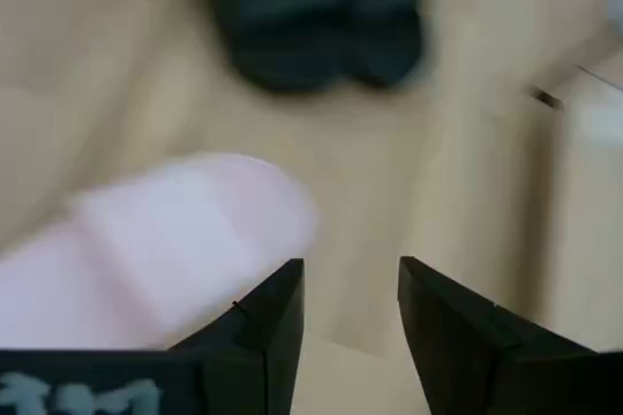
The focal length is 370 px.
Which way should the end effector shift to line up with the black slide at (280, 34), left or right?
left
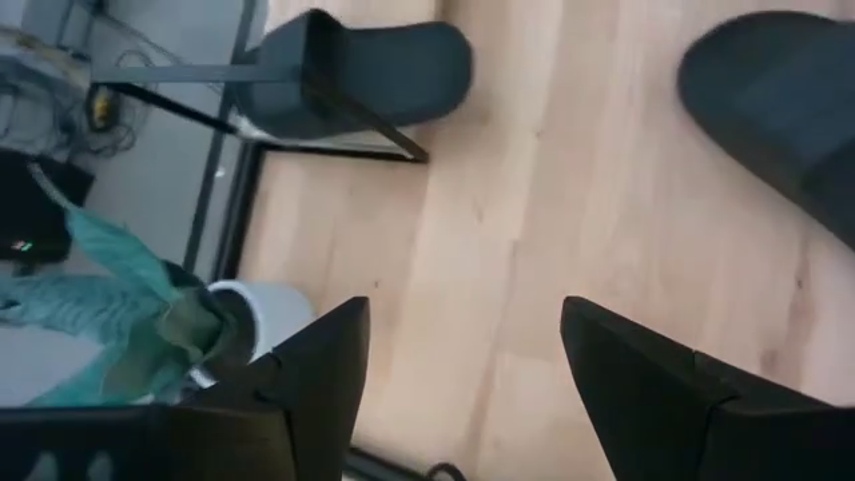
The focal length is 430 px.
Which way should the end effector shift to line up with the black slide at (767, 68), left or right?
right
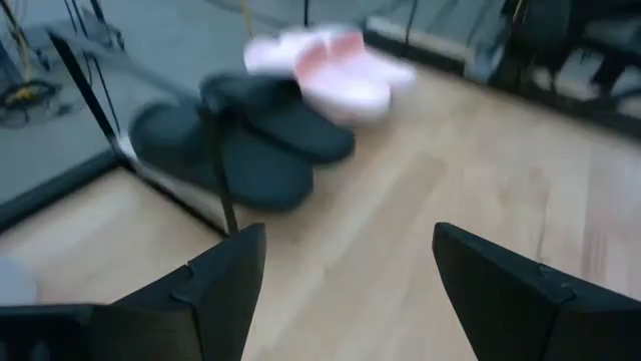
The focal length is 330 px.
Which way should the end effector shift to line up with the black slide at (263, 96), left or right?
left
